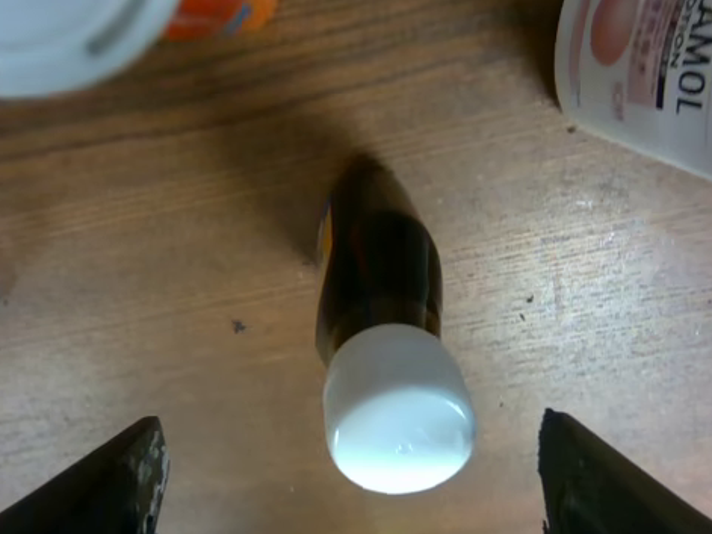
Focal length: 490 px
The 3D distance between pixel (349, 516) and the dark bottle @ (381, 282) comes to twenty centimetres.
Of the pair the white bottle @ (702, 85) and pixel (349, 516), the one farther out is pixel (349, 516).
Subtracting the depth of the dark bottle @ (381, 282) from that of pixel (442, 130) gives six centimetres.
The distance of pixel (442, 130) from the white bottle @ (702, 85) is about nine centimetres.
Seen from the camera, pixel (504, 59) lies at a depth of seventeen centimetres.
Pixel (295, 407) appears at a camera distance of twenty-three centimetres.
Looking through the camera, pixel (171, 480) is about twenty-five centimetres away.
